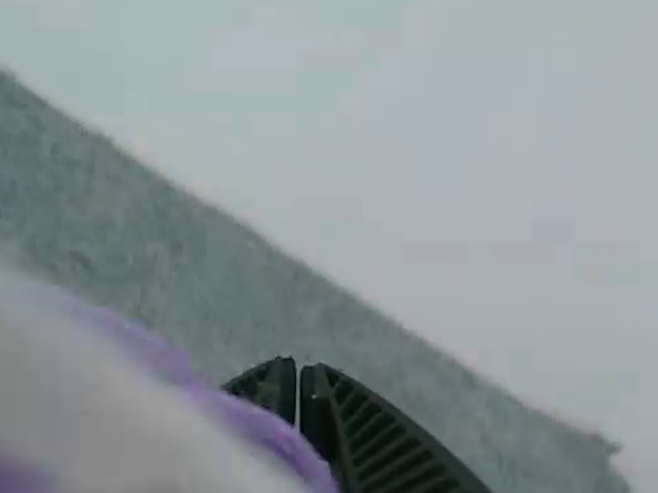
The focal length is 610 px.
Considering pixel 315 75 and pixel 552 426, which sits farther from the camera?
pixel 552 426

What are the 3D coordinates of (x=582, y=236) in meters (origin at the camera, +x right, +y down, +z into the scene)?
(0.151, -0.006, 0.363)

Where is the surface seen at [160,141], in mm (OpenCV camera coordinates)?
(-96, -60, 348)

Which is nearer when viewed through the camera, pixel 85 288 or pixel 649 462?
pixel 85 288

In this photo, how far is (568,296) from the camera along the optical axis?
15.45 inches

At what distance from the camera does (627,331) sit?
40.4cm

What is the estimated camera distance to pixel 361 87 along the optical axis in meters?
0.319

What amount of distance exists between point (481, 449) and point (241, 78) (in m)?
0.272

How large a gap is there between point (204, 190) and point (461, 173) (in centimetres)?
15.2

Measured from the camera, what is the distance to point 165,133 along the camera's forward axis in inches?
13.57

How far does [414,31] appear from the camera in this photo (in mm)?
298

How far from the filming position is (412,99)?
0.322 metres

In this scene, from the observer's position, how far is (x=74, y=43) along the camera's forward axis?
12.32 inches

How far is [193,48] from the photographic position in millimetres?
313

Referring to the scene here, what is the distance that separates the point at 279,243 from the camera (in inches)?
15.24

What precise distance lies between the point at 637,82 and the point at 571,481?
276 mm

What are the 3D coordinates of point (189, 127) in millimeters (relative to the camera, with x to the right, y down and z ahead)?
(-78, -66, 343)

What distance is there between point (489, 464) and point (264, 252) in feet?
0.643

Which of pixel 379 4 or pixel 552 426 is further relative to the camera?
pixel 552 426

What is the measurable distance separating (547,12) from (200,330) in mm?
227

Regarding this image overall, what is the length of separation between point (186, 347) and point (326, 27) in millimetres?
170
